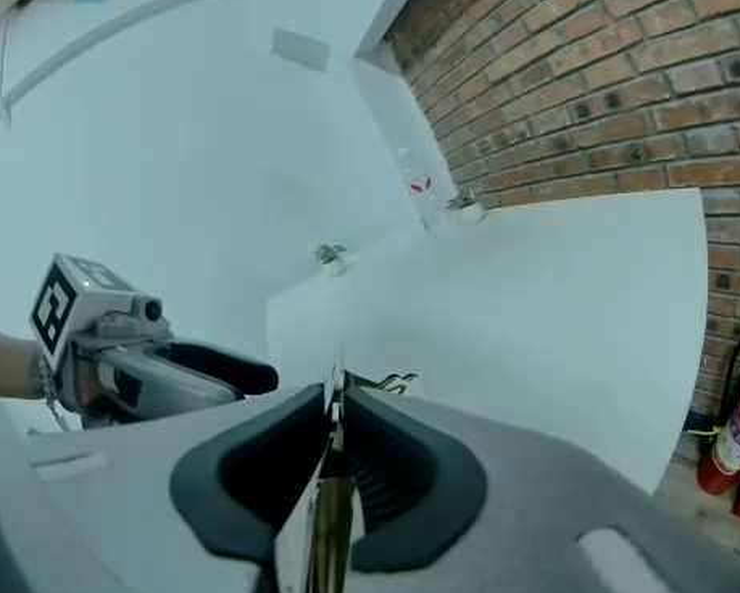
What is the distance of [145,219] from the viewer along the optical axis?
0.589m

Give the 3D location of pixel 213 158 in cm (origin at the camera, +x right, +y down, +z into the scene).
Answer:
(-51.8, -46.3, 64.2)

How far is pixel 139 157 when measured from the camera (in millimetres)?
534

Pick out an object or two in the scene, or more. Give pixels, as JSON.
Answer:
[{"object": "clip", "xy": [320, 510]}]

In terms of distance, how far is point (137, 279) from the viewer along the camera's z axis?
611mm

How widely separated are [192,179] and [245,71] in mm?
471

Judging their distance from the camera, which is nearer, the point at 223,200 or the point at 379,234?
the point at 223,200

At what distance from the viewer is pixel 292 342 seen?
0.380 m

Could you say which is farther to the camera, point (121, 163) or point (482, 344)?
point (121, 163)

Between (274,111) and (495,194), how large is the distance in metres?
0.813

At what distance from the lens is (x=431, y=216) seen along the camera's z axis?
0.598 meters

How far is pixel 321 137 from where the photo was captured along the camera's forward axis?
0.764m

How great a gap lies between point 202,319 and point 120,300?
2.280 feet

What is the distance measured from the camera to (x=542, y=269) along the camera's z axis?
0.261 metres

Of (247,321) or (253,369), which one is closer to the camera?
(253,369)

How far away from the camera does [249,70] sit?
614 mm

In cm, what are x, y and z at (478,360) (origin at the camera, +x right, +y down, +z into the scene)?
(9.1, 5.4, 20.1)

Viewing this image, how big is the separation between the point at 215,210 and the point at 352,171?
19.91 inches
